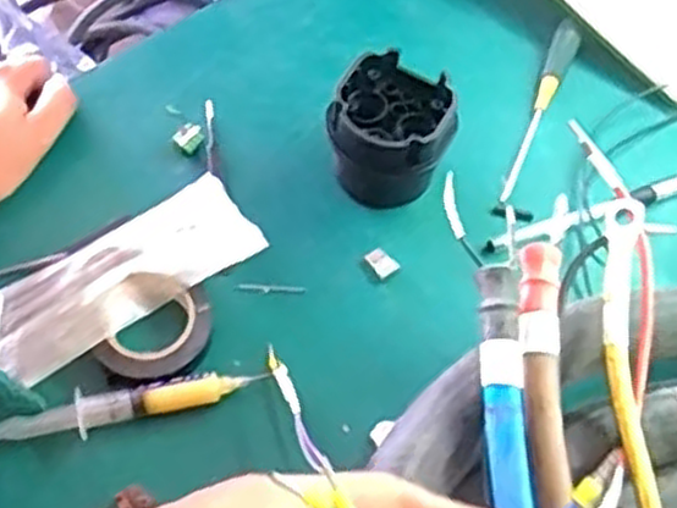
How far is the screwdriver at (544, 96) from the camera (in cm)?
60.1
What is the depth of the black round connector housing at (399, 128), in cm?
55.7
